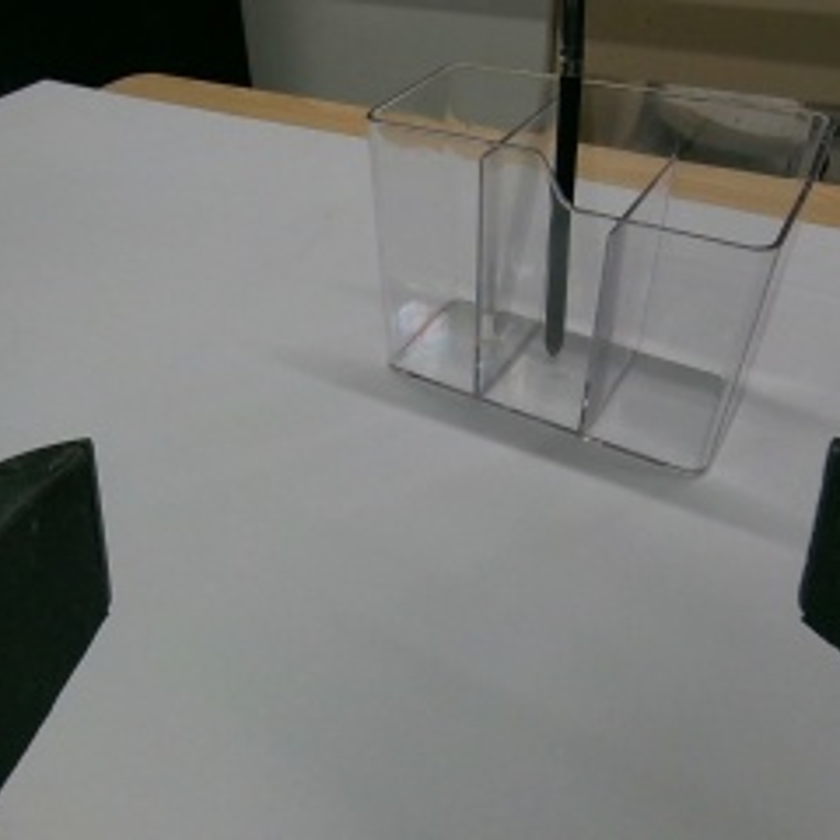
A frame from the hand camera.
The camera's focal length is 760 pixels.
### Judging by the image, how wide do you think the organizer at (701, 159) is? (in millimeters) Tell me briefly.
Roughly 126 millimetres.

